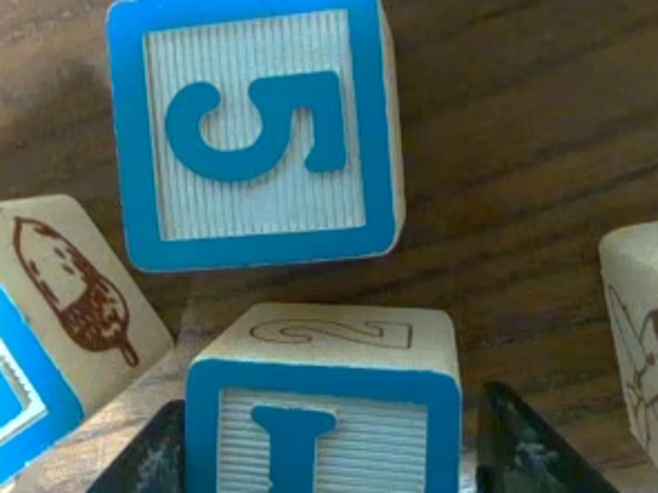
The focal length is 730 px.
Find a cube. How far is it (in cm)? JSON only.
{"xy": [253, 63], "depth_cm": 7.6}
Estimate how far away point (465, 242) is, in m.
0.104
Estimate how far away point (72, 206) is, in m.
0.108
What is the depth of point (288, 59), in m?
0.075
